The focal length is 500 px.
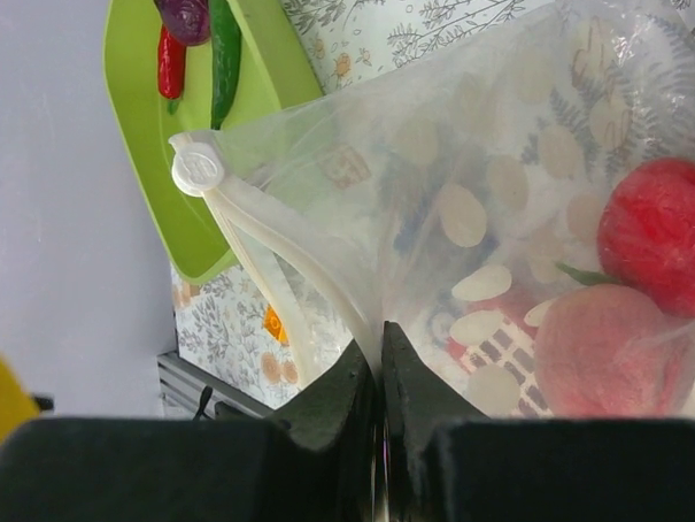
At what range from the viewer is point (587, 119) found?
0.30m

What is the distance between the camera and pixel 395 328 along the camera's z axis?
5.20 inches

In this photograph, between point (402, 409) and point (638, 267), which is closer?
point (402, 409)

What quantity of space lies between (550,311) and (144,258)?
2.440 feet

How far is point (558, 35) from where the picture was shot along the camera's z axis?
0.31 metres

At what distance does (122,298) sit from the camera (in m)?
0.83

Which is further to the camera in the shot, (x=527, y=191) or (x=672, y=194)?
(x=527, y=191)

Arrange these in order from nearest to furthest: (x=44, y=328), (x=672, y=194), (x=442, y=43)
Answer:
(x=672, y=194)
(x=442, y=43)
(x=44, y=328)

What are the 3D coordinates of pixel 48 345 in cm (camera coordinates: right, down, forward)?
(-44.2, 12.6, 76.5)

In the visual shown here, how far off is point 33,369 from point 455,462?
87.2 cm

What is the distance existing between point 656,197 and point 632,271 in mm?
39

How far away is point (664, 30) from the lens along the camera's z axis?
0.852ft

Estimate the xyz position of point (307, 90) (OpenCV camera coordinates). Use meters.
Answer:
(-0.034, -0.148, 0.436)

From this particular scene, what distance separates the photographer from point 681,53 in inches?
10.10

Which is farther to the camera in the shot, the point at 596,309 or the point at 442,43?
the point at 442,43

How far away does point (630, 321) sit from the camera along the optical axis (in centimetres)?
23.2

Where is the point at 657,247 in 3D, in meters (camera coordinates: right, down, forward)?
(0.152, -0.007, 0.232)

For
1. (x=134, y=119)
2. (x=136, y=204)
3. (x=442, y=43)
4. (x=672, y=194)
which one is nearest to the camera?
(x=672, y=194)

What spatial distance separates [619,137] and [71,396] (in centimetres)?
82.8

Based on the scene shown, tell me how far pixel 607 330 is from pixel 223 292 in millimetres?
526

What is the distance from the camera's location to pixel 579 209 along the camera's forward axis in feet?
0.96

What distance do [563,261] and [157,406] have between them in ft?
2.65

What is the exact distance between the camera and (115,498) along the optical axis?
0.104ft
